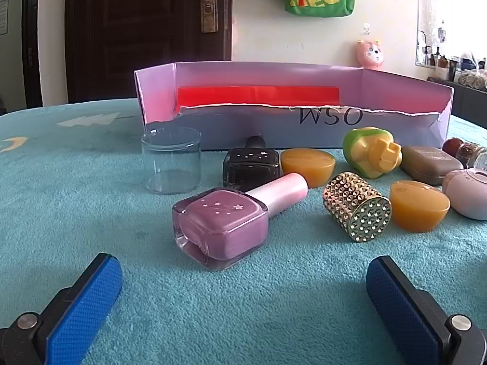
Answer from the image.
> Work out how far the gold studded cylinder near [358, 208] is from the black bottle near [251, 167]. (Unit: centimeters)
Around 7.0 centimeters.
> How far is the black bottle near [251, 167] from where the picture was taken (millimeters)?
Around 175 millimeters.
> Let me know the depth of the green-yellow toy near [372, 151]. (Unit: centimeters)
Around 19.1 centimeters.
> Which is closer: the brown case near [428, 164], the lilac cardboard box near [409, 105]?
The brown case.
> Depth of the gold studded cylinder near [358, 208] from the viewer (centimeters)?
Around 12.8 centimeters.
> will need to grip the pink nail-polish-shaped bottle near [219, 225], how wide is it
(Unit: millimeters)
Around 30 millimeters.
